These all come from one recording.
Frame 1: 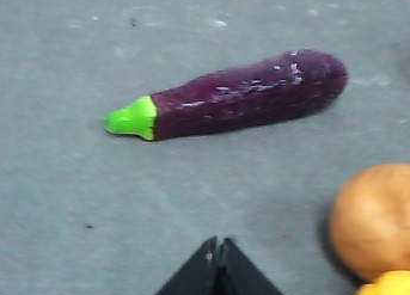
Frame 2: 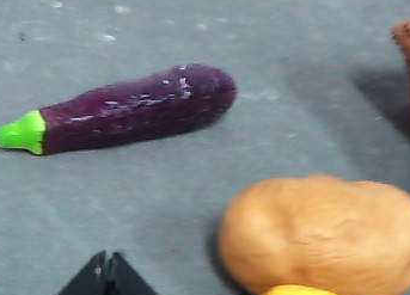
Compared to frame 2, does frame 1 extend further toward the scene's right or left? Left.
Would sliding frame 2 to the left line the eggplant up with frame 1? No.
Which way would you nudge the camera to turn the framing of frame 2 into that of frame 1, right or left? Left.
